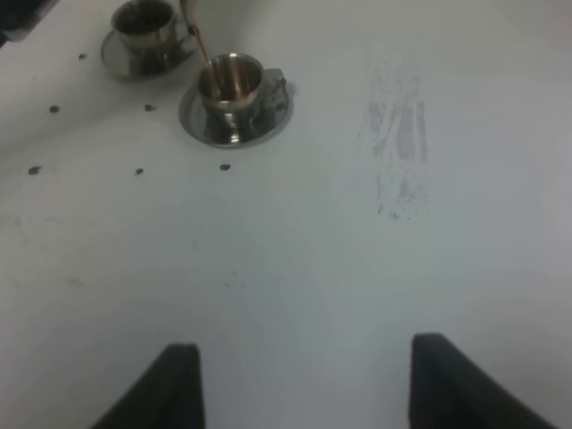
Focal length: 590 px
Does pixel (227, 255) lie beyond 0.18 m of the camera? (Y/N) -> Y
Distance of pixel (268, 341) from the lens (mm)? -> around 370 mm
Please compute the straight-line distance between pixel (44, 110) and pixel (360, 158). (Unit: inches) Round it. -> around 11 in
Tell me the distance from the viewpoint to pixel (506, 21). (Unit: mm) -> around 537 mm
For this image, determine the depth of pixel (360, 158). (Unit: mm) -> around 457 mm
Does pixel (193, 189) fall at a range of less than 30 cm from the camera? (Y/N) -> N
